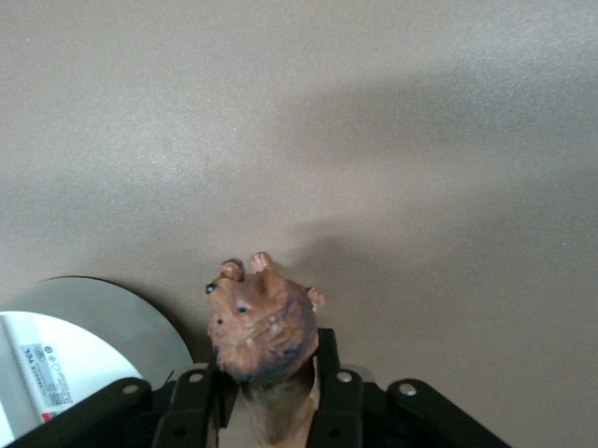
> depth from camera for the lion statue at x=260, y=327
1. 16.5cm
2. 6.5cm
3. 4.1cm
4. 10.3cm
4.
> How much distance separates the camera from the surface at x=181, y=281?
1. 3.8cm
2. 18.0cm
3. 8.3cm
2.
> Tell me how far it is between the lion statue at x=260, y=327 and the surface at x=499, y=342.
1. 26.1cm
2. 13.3cm
2.
> Can you see whether the surface at x=494, y=410 or the surface at x=131, y=432 is farther from the camera?
1. the surface at x=494, y=410
2. the surface at x=131, y=432
1.
